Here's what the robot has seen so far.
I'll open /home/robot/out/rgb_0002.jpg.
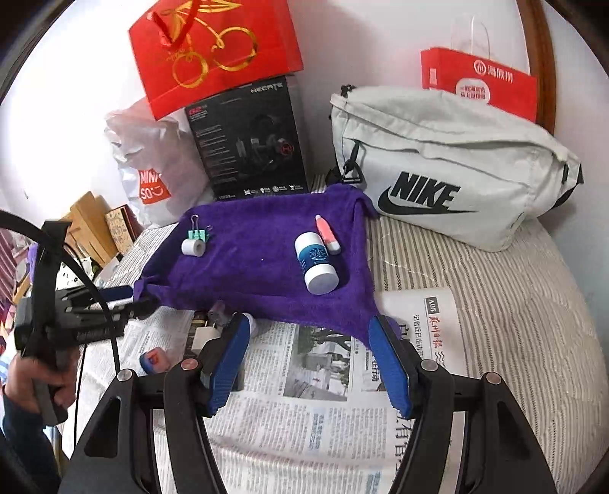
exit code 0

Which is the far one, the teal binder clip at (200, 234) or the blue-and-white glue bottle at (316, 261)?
the teal binder clip
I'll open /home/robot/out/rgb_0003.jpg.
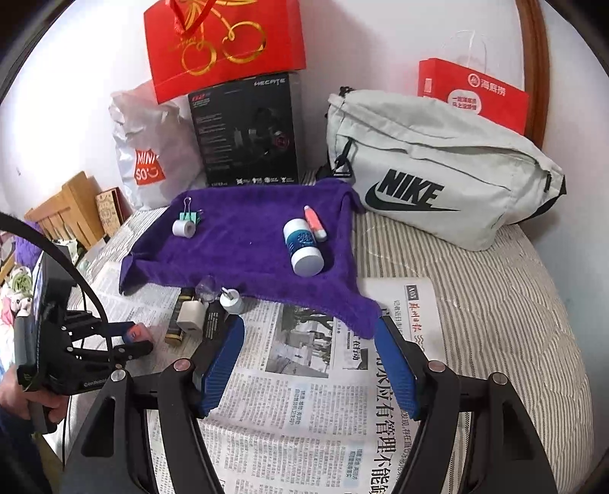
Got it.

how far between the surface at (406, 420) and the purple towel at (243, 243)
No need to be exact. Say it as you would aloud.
thirty centimetres
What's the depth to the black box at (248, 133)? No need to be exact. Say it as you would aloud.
thirty-nine centimetres
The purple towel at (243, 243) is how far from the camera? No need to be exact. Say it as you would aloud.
thirty-three centimetres
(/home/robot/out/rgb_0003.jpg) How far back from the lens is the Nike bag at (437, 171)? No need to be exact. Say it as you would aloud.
twenty-six centimetres
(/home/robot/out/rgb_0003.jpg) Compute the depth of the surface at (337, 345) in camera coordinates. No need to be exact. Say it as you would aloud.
twenty-two centimetres
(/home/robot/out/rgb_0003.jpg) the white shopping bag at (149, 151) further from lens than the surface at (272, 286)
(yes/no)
yes
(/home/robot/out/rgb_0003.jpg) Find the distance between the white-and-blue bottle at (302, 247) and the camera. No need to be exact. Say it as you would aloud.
twenty-seven centimetres
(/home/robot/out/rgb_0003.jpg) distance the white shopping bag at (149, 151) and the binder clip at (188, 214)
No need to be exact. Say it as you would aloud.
seventeen centimetres
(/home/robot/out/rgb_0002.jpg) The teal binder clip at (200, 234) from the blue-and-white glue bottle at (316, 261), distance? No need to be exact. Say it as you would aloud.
twenty-four centimetres
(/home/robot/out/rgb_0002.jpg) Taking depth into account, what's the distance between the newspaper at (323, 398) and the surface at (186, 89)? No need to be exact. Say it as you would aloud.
fifty-one centimetres
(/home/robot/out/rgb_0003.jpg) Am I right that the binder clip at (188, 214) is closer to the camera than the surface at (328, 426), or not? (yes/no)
no
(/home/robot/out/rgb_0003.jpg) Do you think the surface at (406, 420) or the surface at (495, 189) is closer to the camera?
the surface at (406, 420)
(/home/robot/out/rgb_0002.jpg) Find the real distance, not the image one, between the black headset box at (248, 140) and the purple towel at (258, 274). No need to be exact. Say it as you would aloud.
twenty-five centimetres
